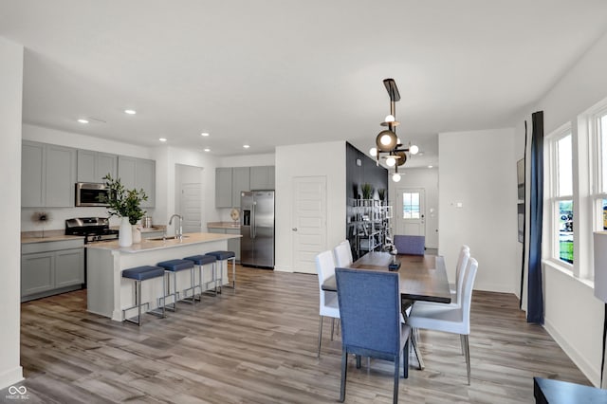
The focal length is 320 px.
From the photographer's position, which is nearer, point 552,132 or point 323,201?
point 552,132

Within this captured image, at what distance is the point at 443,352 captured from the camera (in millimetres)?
3002

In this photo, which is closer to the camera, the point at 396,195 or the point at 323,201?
the point at 323,201

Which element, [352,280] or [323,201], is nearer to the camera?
[352,280]

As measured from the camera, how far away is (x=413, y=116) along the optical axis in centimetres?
456

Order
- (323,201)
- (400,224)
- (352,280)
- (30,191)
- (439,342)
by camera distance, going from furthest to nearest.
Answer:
(400,224) → (323,201) → (30,191) → (439,342) → (352,280)

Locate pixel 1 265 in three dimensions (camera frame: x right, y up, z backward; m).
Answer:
(-2.27, -0.47, -2.39)

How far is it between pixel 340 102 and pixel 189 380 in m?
3.31

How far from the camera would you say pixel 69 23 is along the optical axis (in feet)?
7.37

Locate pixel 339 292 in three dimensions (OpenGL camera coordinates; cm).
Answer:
(25, -63, -223)

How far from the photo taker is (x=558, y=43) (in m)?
2.49

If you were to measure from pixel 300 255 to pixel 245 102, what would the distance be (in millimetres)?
3570

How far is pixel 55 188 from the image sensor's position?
203 inches

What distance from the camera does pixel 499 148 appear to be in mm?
5230

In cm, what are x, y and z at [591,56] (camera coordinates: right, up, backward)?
(231, 117, -256)

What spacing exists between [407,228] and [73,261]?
919cm

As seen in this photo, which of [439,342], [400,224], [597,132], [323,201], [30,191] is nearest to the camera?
[597,132]

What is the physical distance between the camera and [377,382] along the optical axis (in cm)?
250

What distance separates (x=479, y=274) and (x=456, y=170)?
1788 millimetres

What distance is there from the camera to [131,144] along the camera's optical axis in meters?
6.59

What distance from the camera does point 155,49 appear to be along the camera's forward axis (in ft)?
8.63

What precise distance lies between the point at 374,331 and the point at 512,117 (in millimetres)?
4024

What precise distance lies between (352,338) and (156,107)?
370 centimetres
